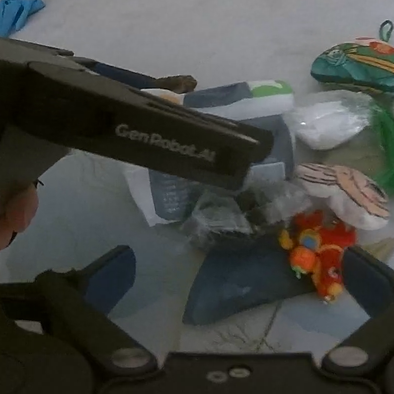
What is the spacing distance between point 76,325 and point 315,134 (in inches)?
7.75

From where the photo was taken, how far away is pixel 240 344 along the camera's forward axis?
18.6cm

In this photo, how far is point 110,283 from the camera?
0.373 feet

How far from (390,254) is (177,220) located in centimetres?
13.2

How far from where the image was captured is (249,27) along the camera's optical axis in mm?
371

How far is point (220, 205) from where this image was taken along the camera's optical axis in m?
0.189

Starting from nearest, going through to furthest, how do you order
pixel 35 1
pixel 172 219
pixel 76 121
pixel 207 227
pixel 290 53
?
pixel 76 121
pixel 207 227
pixel 172 219
pixel 290 53
pixel 35 1

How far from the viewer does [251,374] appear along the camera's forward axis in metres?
0.056

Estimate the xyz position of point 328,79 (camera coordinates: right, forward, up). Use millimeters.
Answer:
(104, 271, 93)

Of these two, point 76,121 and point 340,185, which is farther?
point 340,185

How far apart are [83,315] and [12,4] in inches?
23.64

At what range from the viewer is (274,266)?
207mm

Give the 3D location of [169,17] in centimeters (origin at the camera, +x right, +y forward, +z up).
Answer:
(-3.8, 41.6, 21.9)

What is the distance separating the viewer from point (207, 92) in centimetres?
21.6

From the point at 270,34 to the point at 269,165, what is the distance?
0.204 meters

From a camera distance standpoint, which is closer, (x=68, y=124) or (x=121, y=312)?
(x=68, y=124)

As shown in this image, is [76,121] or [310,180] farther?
[310,180]

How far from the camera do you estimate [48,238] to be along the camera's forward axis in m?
0.249

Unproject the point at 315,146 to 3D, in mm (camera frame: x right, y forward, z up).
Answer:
(77, 229, 32)

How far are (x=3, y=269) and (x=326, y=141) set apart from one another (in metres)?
0.241

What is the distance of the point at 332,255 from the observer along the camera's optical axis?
18.8 centimetres

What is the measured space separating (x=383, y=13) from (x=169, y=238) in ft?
1.172

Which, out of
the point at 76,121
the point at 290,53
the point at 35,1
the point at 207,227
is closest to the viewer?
the point at 76,121
